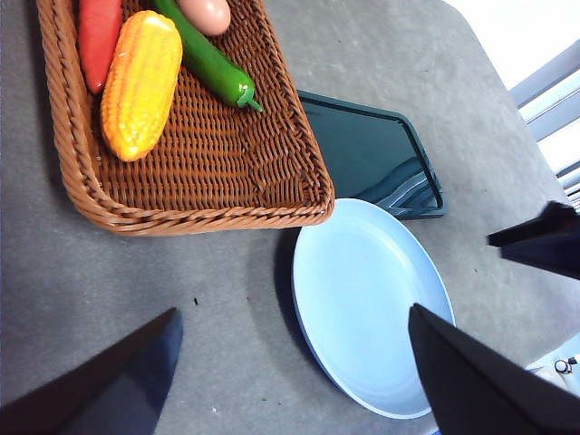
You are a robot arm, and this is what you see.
gripper line-up move for the yellow corn	left by 10.8 cm; up by 5.8 cm
the red carrot horizontal side vs hand	left
finger-to-long green pepper gap	30.7 cm
fingertips to the yellow corn along approach axis	19.4 cm
the red carrot forward separation from fingertips along the gripper's pointing direction	22.6 cm
